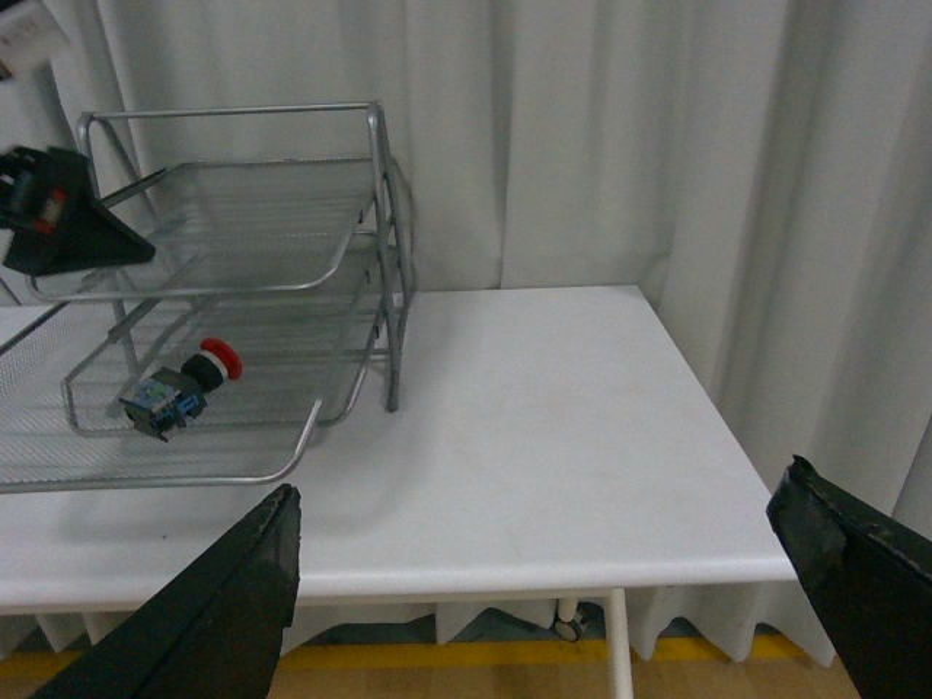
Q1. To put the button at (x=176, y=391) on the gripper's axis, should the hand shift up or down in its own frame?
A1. down

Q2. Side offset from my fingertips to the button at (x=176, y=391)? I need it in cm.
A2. left 20.8

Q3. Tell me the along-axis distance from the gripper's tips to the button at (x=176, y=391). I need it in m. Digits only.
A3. 0.255

